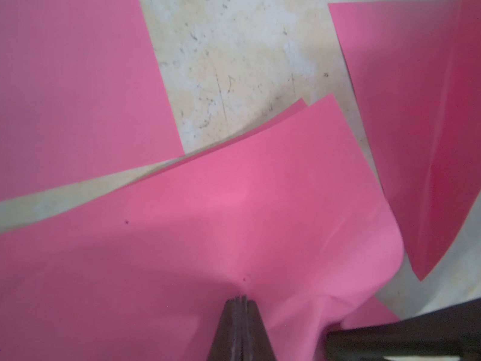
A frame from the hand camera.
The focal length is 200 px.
The TCP must translate sideways to align with the pink paper seen at (x=268, y=221), by 0.7 inches right.
The left/right gap between the gripper fingers and the pink sheet seen at (x=56, y=109) measures 2.5 inches left.
Depth-wise, along the approach, the pink sheet seen at (x=56, y=109) lies in front of the fingers by 0.5 inches.
In the camera picture, the vertical way to aim at the pink paper seen at (x=268, y=221) is up.
The remaining forward travel before the fingers are even with the pink paper seen at (x=268, y=221) is 0.7 inches.
Aligning the fingers with the pink sheet seen at (x=56, y=109), as seen in the wrist camera, takes a vertical move of 3.1 inches up.
